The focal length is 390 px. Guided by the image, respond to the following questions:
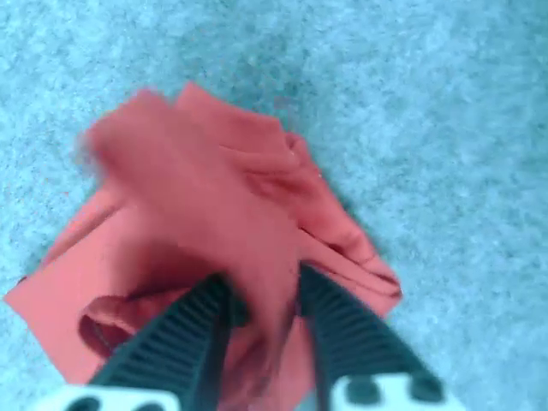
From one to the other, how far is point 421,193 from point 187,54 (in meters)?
0.13

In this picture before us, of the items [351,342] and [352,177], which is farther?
[352,177]

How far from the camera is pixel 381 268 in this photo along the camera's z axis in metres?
0.17

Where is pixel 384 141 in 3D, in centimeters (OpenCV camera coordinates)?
(5.5, -3.2, 18.9)

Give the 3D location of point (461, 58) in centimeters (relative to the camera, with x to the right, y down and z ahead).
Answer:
(9.0, -7.1, 18.6)

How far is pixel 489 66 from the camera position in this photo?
0.19 m

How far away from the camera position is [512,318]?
18.9cm

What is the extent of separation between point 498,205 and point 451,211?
22 millimetres

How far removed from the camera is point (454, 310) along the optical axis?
192 mm

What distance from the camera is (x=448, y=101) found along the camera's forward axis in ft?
0.61

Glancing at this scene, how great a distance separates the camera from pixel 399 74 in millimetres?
187

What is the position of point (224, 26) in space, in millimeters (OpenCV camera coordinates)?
(-24, -88, 191)

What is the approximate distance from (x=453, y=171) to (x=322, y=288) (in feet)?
0.37

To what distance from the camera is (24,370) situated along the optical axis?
0.20m

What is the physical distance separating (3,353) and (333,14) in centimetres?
24.4

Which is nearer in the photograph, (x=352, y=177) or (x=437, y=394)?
(x=437, y=394)

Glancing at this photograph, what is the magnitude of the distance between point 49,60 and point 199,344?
0.584ft

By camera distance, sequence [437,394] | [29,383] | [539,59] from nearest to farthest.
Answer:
[437,394] → [539,59] → [29,383]

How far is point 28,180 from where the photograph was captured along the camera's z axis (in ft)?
0.66

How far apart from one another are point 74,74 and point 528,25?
8.81 inches

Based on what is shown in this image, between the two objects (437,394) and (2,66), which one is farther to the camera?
(2,66)

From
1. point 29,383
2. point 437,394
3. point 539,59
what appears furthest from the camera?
point 29,383

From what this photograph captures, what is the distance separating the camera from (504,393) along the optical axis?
0.19m
